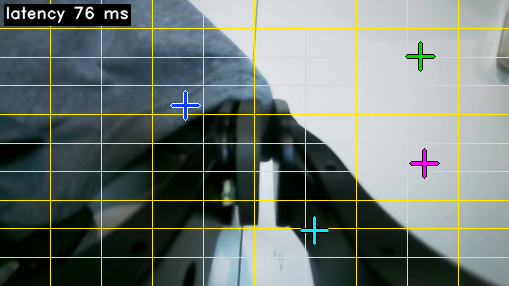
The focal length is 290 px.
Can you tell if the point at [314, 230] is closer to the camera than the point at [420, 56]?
Yes
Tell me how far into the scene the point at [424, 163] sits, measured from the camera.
Approx. 29.6cm
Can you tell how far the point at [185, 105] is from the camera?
Approx. 12.6cm
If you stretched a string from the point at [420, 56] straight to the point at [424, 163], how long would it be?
Approx. 11.7cm
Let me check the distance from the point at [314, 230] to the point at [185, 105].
Approx. 7.7cm
